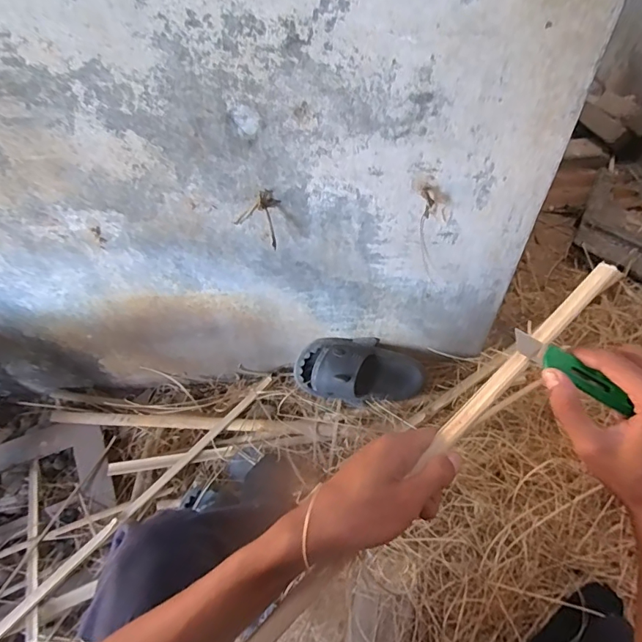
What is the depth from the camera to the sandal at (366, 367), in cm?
100.1
